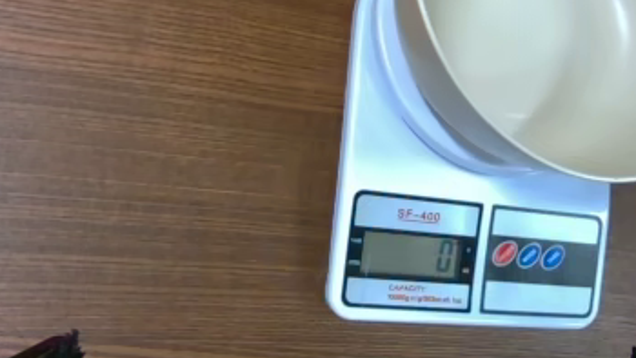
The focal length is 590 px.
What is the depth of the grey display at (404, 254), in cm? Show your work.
Actual span ≈ 5.0 cm
Opposite edges: (363, 252), (459, 259)
Span in pixels = √((459 − 363)² + (259 − 252)²) = 96 px
Depth = focal length × actual span / span in pixels = 590 × 5.0 / 96 = 30.7 cm
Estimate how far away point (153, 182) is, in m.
0.273
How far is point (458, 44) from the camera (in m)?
0.286
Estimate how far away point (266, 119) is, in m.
0.292
